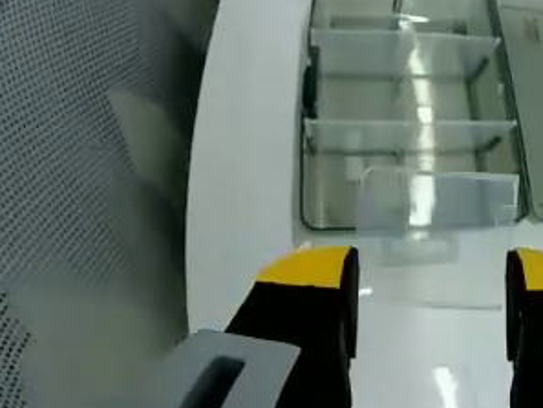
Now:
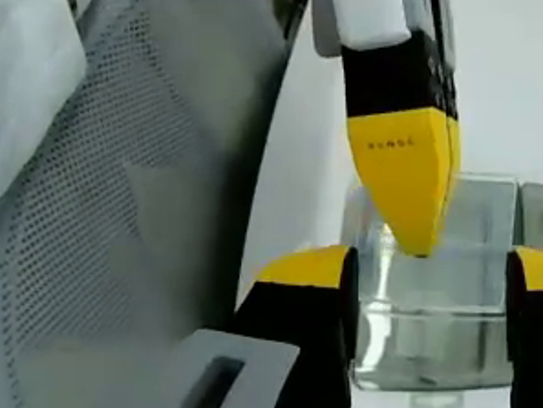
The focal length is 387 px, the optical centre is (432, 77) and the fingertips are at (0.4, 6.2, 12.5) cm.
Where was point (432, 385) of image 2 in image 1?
[413, 225]
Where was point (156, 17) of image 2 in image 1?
out of view
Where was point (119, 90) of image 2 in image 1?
out of view
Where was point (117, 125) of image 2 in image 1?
out of view
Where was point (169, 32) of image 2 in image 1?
out of view
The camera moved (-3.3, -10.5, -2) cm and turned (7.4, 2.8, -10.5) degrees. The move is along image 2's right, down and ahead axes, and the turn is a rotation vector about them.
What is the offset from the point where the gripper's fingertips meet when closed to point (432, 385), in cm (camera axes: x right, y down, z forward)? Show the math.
Same point in image 1: (413, 225)
Lens distortion: too large to triangulate
Depth by eye ≈ 19.4 cm
Right of the camera ≈ 0.0 cm
Down from the camera ≈ 20.0 cm
From the fingertips = (right, down, depth) − fingertips = (0.0, 20.0, 19.4) − (0.4, 6.2, 12.5) = (-0.4, 13.8, 6.9) cm
Is that point where the fingertips would close? no
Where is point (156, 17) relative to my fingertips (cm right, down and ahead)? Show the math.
Same point in image 1: out of view, so can't triangulate
Depth by eye ≈ 18.7 cm
Right of the camera ≈ -16.6 cm
Down from the camera ≈ -3.6 cm
From the fingertips = (right, down, depth) − fingertips = (-16.6, -3.6, 18.7) − (0.4, 6.2, 12.5) = (-17.0, -9.8, 6.2) cm
Is that point where the fingertips would close? no
